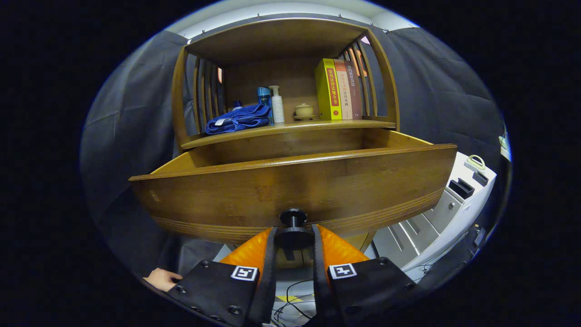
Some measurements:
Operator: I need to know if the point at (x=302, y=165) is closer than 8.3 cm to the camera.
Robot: No
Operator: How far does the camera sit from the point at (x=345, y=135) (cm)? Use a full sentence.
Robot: Relative to the camera, the point at (x=345, y=135) sits at a depth of 43.9 cm.
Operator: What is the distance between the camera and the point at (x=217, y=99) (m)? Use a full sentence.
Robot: The estimated depth of the point at (x=217, y=99) from the camera is 0.521 m.
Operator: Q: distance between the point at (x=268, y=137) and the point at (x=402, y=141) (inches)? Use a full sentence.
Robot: A string stretched from the point at (x=268, y=137) to the point at (x=402, y=141) would measure 14.1 in.
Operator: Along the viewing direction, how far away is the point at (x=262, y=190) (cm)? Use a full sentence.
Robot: In camera coordinates, the point at (x=262, y=190) has a depth of 14.1 cm.
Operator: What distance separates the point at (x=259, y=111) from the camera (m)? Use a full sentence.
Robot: From the lens, the point at (x=259, y=111) is about 0.459 m away.
